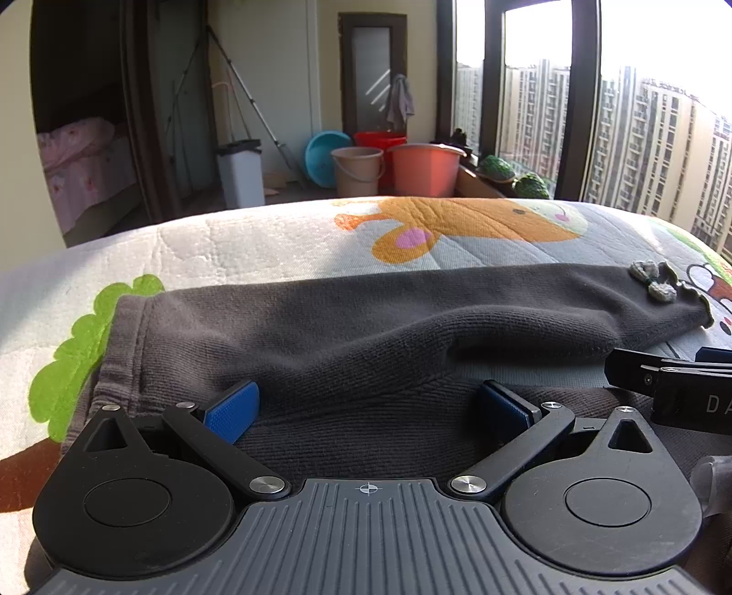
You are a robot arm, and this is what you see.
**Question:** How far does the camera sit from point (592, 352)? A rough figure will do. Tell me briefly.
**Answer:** Estimated at 0.16 m.

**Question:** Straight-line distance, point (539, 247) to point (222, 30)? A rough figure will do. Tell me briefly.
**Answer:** ~2.30 m

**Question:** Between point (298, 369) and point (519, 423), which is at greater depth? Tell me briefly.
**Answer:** Point (298, 369) is more distant.

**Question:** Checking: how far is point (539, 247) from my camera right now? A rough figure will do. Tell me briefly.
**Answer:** Roughly 0.27 m.

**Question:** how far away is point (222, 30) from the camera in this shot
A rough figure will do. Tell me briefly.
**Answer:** I'd say 1.48 m.

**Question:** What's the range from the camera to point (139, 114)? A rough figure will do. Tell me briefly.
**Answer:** It's roughly 1.01 m from the lens.

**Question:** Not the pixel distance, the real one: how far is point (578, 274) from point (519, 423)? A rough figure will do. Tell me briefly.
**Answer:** It's about 0.18 m.

